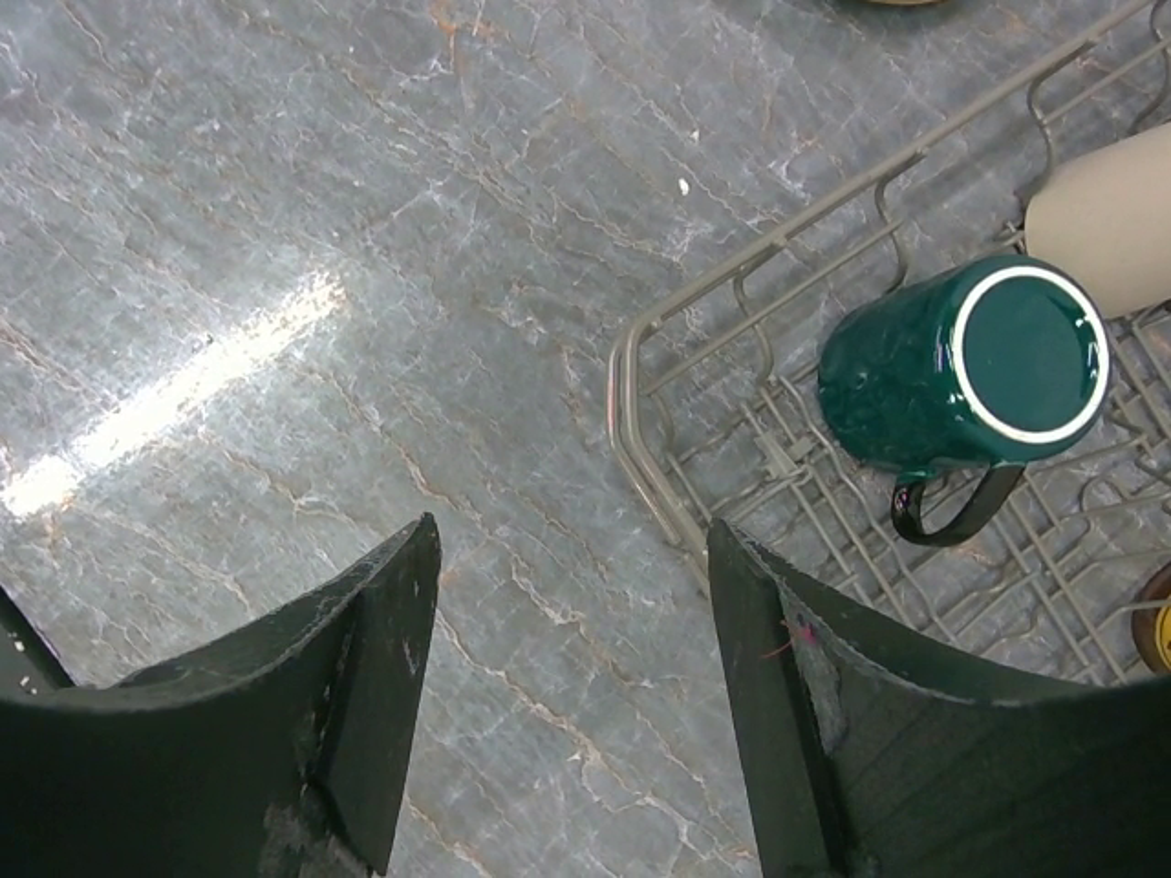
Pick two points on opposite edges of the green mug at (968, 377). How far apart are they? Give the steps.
Physical size ≈ 8.6 cm
Edge pixels: (908, 286), (1025, 463)
Size in the image = √((1025 − 908)² + (463 − 286)²) = 212 px
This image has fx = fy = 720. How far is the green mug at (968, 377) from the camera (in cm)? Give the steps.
Depth = focal length × physical size ÷ size in the image = 720 × 8.6 ÷ 212 = 29.2 cm
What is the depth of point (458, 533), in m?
0.327
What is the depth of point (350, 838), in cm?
9.2
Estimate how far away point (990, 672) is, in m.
0.074
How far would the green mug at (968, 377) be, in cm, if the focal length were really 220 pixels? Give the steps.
Depth = focal length × physical size ÷ size in the image = 220 × 8.6 ÷ 212 = 8.9 cm
